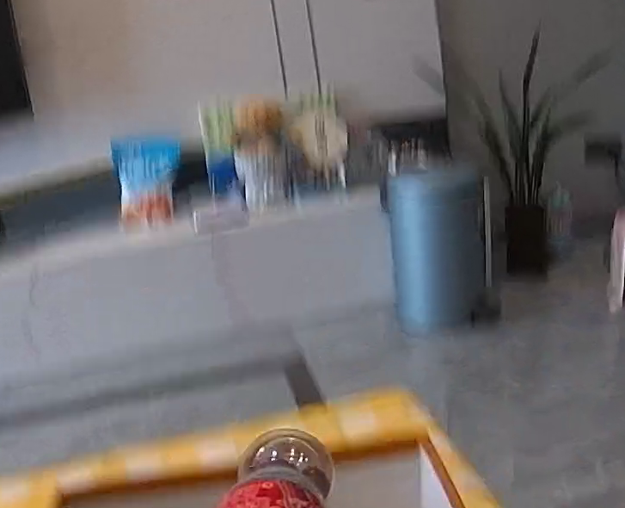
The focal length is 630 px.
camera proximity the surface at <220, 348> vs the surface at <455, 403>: the surface at <455, 403>
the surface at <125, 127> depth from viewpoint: 177 centimeters
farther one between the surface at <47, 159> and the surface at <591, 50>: the surface at <591, 50>
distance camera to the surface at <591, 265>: 192 centimeters
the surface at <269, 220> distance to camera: 167 centimeters
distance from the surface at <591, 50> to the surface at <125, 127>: 153 centimeters
